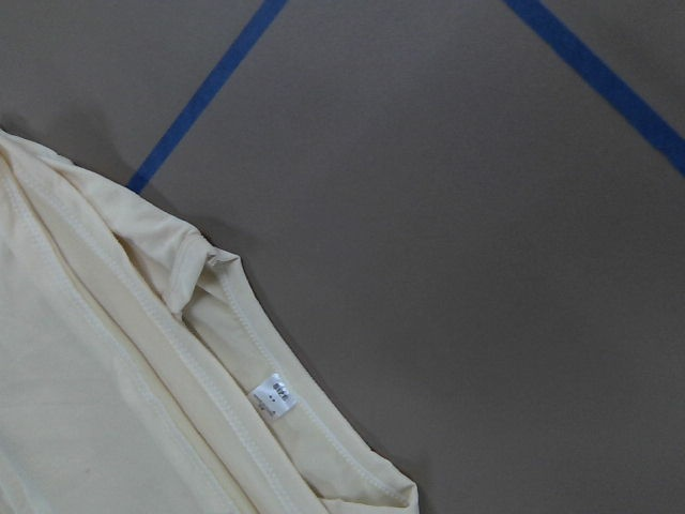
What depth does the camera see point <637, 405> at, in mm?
220 mm.
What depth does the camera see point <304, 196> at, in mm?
257 mm.
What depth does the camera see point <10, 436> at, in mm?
350 mm.
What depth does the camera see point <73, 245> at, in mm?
298 mm.
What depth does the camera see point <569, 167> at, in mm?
217 mm.
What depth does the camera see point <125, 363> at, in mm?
299 mm.
